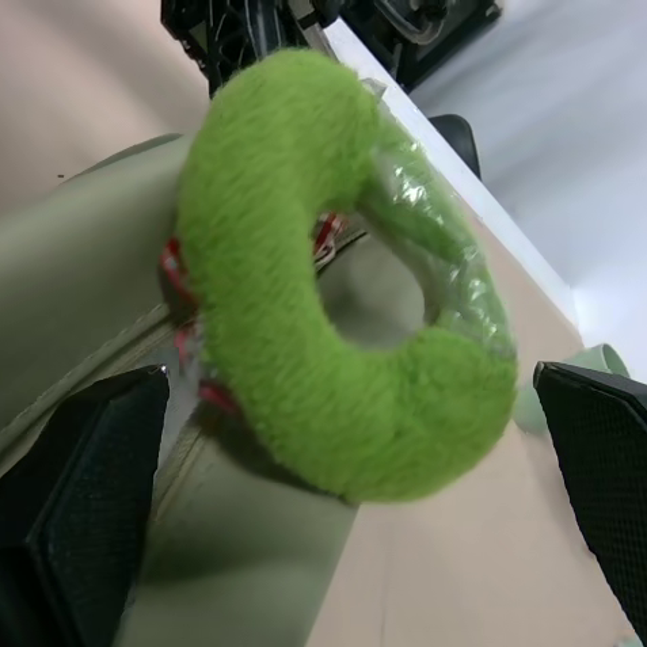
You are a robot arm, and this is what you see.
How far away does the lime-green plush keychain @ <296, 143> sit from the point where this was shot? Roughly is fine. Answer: 3 in
